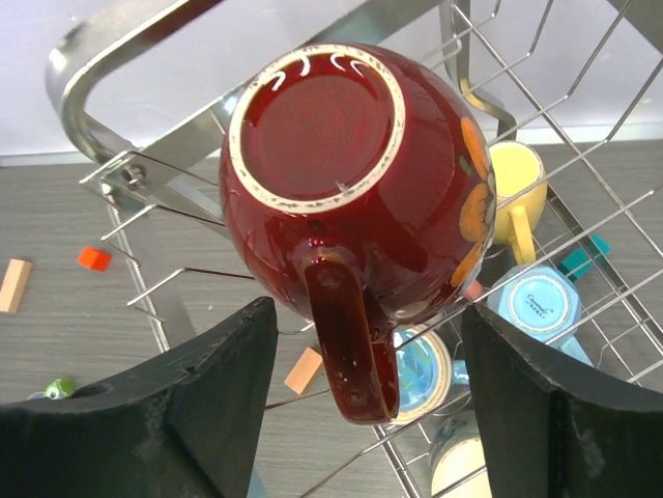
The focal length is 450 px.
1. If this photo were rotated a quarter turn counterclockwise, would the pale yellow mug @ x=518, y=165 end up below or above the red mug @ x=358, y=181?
above
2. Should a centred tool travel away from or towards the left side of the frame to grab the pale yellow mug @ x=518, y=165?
away from
